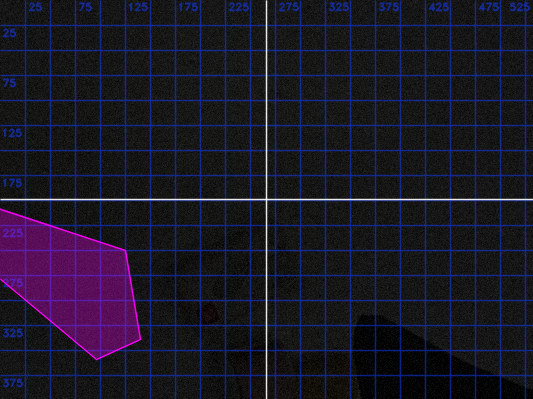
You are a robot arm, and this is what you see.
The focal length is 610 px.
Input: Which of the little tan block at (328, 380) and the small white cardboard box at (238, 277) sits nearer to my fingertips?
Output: small white cardboard box
